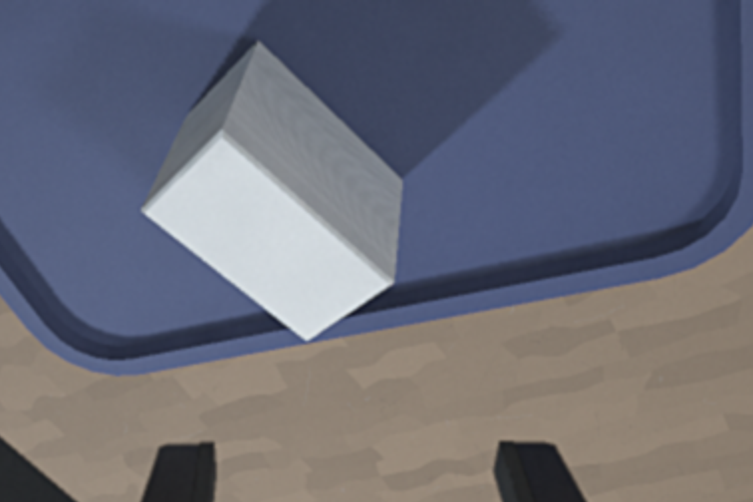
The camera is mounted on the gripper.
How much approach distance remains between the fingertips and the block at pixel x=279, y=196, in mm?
80 mm in the pointing direction.
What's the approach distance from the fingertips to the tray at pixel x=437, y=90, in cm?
Estimated 12.2 cm.
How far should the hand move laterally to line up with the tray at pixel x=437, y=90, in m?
0.029 m to the right or so.
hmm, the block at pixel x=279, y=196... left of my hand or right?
I'm going with left.
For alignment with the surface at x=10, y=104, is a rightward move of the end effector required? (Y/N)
N
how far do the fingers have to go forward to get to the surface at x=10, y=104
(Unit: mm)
141 mm in the pointing direction.
